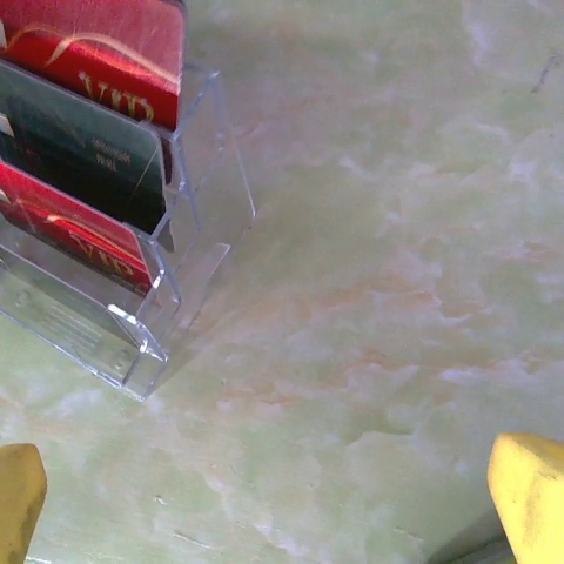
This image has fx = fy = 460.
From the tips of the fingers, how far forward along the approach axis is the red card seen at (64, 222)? 3.9 in
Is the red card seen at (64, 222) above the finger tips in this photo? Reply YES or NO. YES
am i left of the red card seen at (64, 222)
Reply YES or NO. NO
